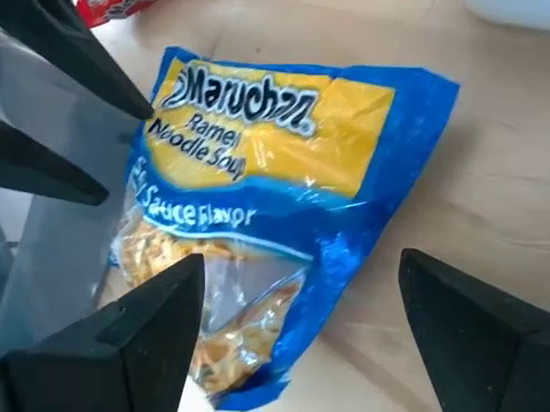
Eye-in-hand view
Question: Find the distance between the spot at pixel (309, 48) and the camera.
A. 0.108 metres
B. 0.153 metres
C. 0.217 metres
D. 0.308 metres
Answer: B. 0.153 metres

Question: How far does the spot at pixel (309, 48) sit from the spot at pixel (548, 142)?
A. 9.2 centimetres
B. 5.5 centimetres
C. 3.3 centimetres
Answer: A. 9.2 centimetres

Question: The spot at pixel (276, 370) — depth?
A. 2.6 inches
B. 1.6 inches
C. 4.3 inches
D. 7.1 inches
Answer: C. 4.3 inches

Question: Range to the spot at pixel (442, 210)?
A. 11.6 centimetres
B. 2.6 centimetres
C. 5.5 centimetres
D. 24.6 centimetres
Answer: A. 11.6 centimetres

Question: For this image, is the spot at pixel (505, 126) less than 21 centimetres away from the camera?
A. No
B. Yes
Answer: B. Yes

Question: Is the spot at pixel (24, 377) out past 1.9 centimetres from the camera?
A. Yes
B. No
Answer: A. Yes

